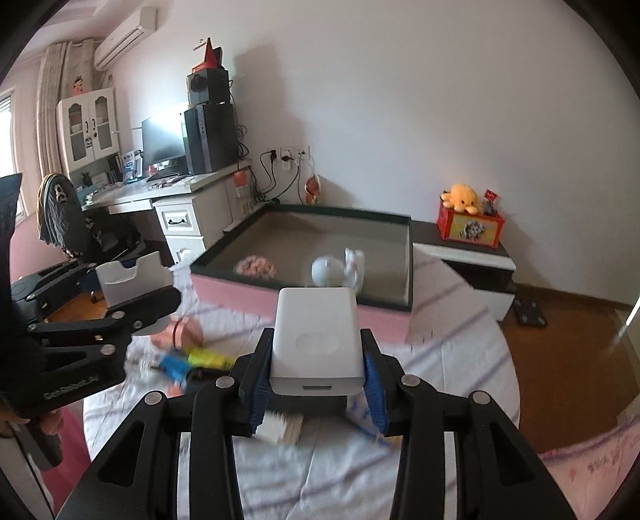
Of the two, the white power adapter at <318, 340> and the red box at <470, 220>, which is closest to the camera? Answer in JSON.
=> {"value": "white power adapter"}
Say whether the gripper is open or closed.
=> Closed on a white block
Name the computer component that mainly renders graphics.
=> The GPU
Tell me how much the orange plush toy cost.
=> Can't tell from the photo
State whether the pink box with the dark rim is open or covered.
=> Open
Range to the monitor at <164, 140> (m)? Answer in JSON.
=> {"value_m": 1.230}
